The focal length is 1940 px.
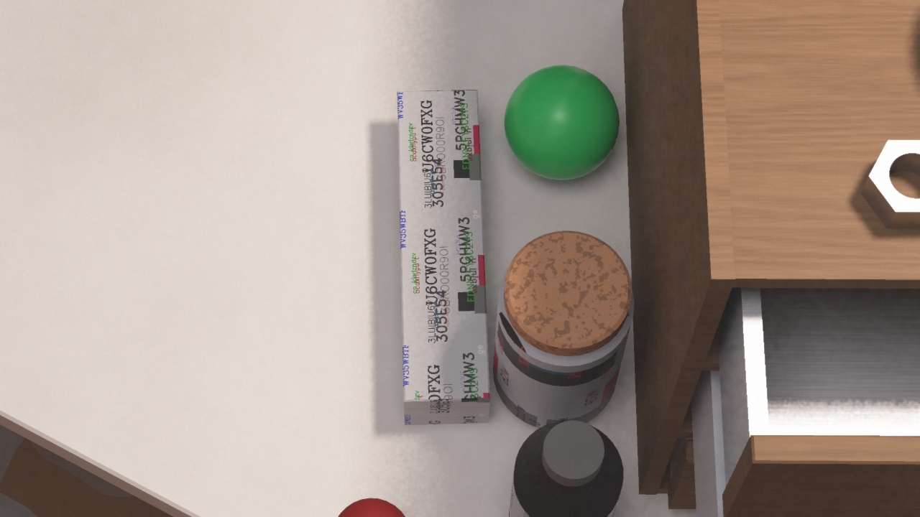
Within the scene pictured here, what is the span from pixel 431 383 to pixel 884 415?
10.87 inches

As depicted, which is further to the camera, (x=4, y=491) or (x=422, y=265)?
(x=4, y=491)

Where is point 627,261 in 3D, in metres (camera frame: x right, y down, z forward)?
(0.097, 0.001, 1.125)

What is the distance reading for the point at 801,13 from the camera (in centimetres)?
83.3

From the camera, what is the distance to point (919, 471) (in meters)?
0.776

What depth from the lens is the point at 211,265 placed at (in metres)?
1.121

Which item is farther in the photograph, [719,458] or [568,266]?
[568,266]

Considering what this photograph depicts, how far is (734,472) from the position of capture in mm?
814

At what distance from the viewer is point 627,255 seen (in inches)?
44.33

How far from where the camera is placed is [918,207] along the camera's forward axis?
779 mm

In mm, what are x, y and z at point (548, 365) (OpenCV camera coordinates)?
(45, 54, 984)

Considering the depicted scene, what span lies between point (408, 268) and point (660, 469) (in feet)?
0.587

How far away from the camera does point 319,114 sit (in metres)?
1.160

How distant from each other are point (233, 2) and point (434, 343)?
0.896 ft

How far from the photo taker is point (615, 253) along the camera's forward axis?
0.986m

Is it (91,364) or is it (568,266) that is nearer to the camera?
(568,266)

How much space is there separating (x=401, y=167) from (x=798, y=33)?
0.327 metres
